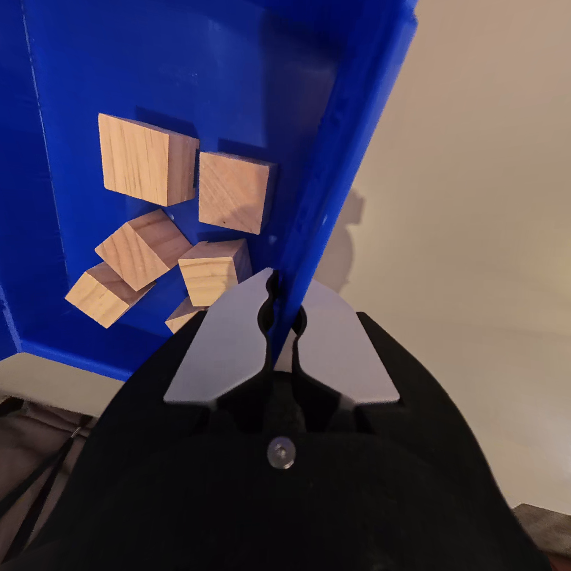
<question>Depth-wise, the blue plastic bin near column 340, row 148 or the spot at column 40, row 378: which comes first?</question>
<answer>blue plastic bin near column 340, row 148</answer>
<question>what depth is the spot at column 543, row 90 at
I need it in mm.</question>
<answer>131</answer>
<question>What is the depth value of the spot at column 454, row 61? I need it in mm.</question>
<answer>130</answer>
<question>whats closer to the camera the spot at column 453, row 135 or the spot at column 406, row 273</question>
<answer>spot at column 453, row 135</answer>
<question>From the camera's point of view, is the spot at column 406, row 194 or the spot at column 203, row 402 farther away?</question>
<answer>spot at column 406, row 194</answer>
<question>In three-dimensional space, how far apart are the blue plastic bin near column 340, row 148 and the spot at column 543, row 90? I need it in mm.</question>
<answer>143</answer>
<question>In three-dimensional space, how far apart are the spot at column 406, row 194 and the spot at column 203, row 402? I need it in mm.</question>
<answer>174</answer>
